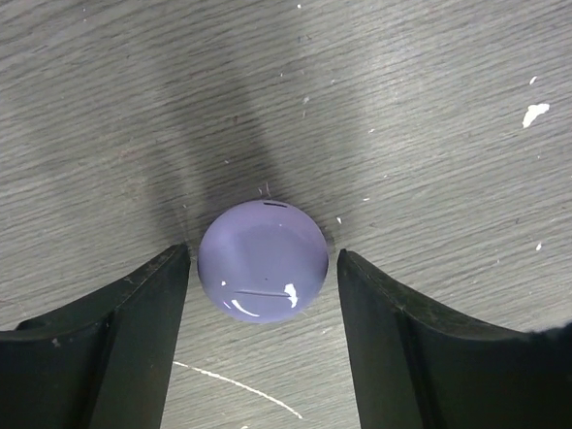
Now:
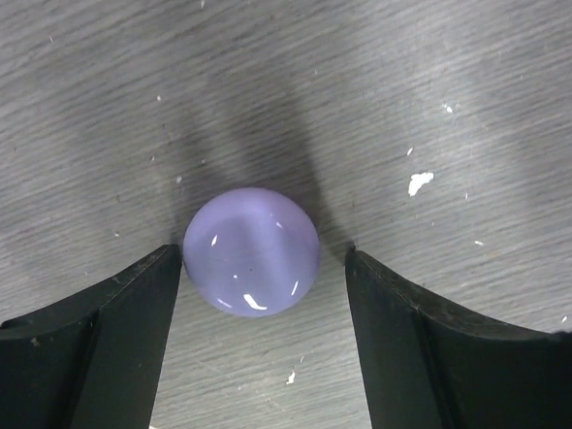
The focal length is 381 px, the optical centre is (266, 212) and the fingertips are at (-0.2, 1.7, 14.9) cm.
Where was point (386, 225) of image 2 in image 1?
[495, 157]
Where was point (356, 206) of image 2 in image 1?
[472, 136]
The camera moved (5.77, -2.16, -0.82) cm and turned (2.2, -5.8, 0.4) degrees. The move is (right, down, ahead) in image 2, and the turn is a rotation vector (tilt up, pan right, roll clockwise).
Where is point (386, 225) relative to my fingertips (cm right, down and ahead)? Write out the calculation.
Same point in image 1: (495, 157)
Lens distortion: small
Without the rotation = (495, 157) rotated by (-2.2, 5.8, -0.4) degrees = (549, 167)
Parallax in x = 549 - 386 = 163 px
Pixels from centre = 549 - 266 = 283 px
Depth = (focal length × move right - pixels from centre × move ahead) / parallax = (381 × 5.77 - 283 × (-0.82)) / 163 = (2198.37 - (-232.06)) / 163 = 2430.43 / 163 = 14.9 cm
Right of the camera = (x - centre x) × depth / focal length = (386 - 266) × 14.9 / 381 = 4.7 cm
Down from the camera = (y - centre y) × depth / focal length = (225 - 212) × 14.9 / 381 = 0.5 cm
Offset = (right, down, depth) - fingertips = (4.7, 0.5, 14.9) - (-0.2, 1.7, 14.9) = (4.9, -1.2, 0.0) cm
Between the fingers? maybe
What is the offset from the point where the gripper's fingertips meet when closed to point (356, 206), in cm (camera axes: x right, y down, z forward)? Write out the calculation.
Same point in image 1: (472, 136)
Lens distortion: small
Without the rotation = (472, 136) rotated by (-2.2, 5.8, -0.4) degrees = (523, 145)
Parallax in x = 523 - 356 = 167 px
Pixels from centre = 523 - 266 = 257 px
Depth = (focal length × move right - pixels from centre × move ahead) / parallax = (381 × 5.77 - 257 × (-0.82)) / 167 = (2198.37 - (-210.74)) / 167 = 2409.11 / 167 = 14.4 cm
Right of the camera = (x - centre x) × depth / focal length = (356 - 266) × 14.4 / 381 = 3.4 cm
Down from the camera = (y - centre y) × depth / focal length = (206 - 212) × 14.4 / 381 = -0.2 cm
Offset = (right, down, depth) - fingertips = (3.4, -0.2, 14.4) - (-0.2, 1.7, 14.9) = (3.6, -1.9, -0.5) cm
Between the fingers? maybe
